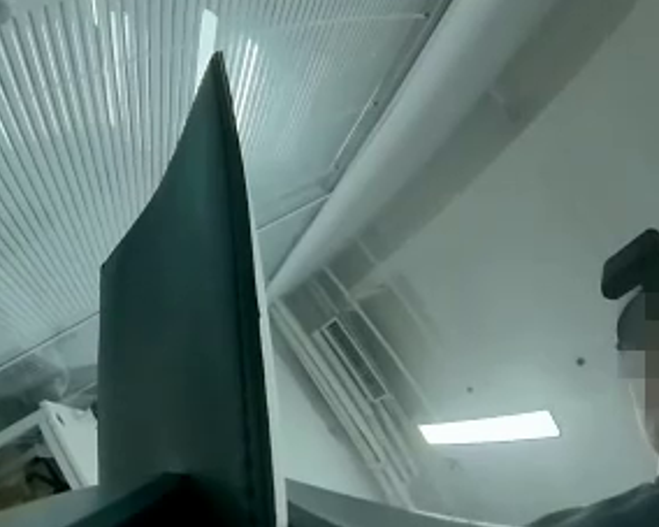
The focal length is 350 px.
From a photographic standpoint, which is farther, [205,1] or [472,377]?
[472,377]

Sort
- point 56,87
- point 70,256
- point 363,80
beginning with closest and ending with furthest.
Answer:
point 56,87 → point 70,256 → point 363,80

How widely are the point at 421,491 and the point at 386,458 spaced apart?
746 mm

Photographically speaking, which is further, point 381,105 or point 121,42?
point 381,105

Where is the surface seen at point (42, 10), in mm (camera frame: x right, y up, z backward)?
(-416, 444, -386)

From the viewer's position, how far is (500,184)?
8.996 ft

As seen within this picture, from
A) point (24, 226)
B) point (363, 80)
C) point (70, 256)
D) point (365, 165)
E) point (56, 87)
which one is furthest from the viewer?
point (365, 165)

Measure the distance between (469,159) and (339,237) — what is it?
4.129ft

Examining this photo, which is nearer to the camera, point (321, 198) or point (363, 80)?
point (363, 80)

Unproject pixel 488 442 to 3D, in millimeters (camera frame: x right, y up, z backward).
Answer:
(1371, -1380, -2733)

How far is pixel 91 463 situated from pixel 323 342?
3.015 metres

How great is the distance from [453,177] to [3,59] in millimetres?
2980

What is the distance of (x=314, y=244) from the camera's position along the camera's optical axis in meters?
2.940

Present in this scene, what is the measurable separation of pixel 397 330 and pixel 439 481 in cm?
197.8

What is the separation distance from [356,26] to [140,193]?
2.875 feet

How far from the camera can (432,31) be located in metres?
1.353

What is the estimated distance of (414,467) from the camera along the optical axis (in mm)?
4157

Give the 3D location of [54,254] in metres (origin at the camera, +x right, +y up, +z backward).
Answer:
(-0.857, 0.054, -0.885)

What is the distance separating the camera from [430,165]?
3008 mm

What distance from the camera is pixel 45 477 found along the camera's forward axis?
2067 mm

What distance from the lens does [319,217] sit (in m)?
2.407

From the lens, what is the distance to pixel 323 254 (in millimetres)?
3452

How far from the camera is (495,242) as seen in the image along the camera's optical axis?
2932 millimetres
